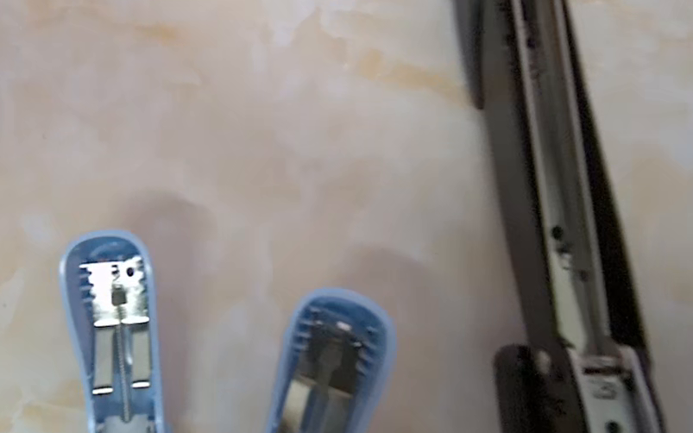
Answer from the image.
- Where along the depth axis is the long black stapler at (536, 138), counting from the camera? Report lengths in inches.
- Roughly 7.4 in
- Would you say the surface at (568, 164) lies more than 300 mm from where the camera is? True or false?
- False
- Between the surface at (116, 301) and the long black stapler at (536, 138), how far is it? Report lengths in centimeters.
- Roughly 12.9 cm
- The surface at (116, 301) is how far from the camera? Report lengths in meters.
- Roughly 0.158 m
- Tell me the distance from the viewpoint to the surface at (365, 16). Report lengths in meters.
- Roughly 0.225 m
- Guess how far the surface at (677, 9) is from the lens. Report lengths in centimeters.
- Roughly 23.8 cm
